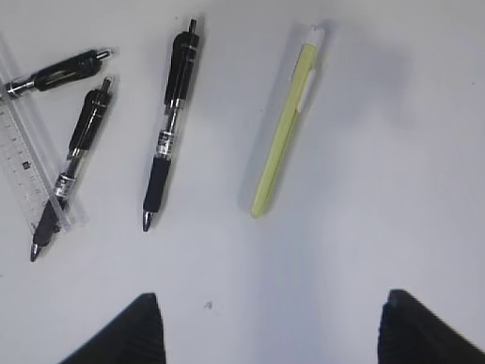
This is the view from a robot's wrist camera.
- left or right the yellow pen near column 285, row 123: right
- end effector to the yellow pen near column 285, row 123 axial: 8 inches
